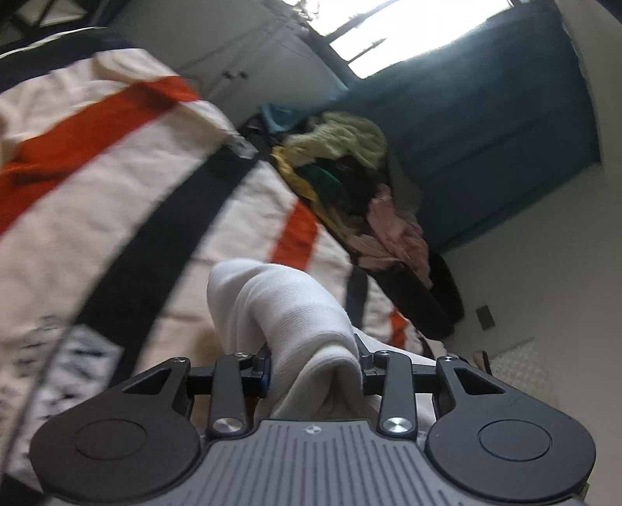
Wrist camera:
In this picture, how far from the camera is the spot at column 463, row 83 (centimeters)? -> 128 cm or so.
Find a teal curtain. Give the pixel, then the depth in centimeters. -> column 486, row 129, 145 cm
